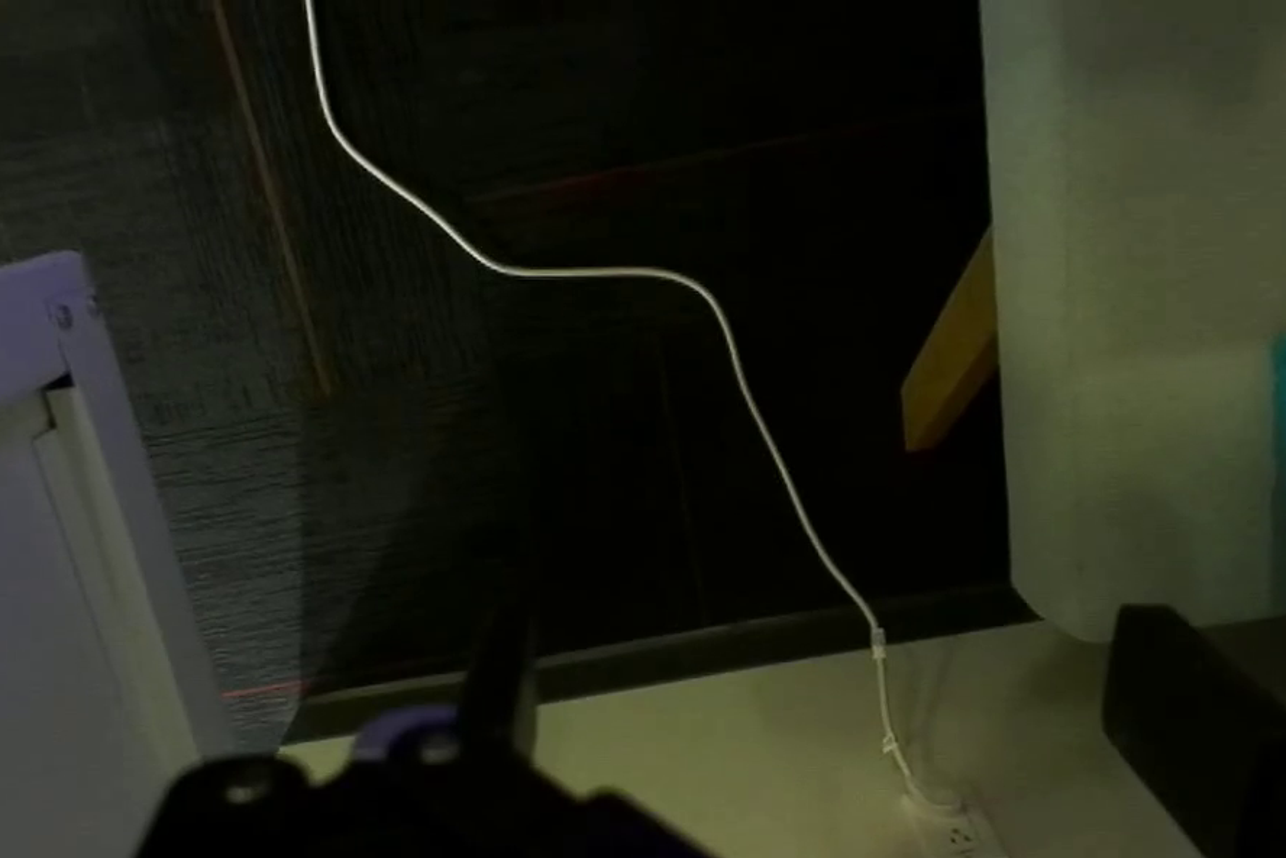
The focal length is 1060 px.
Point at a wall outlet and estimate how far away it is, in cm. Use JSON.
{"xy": [960, 845], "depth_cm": 99.5}
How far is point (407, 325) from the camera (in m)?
1.293
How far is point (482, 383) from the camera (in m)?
1.318
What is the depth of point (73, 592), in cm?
34.0
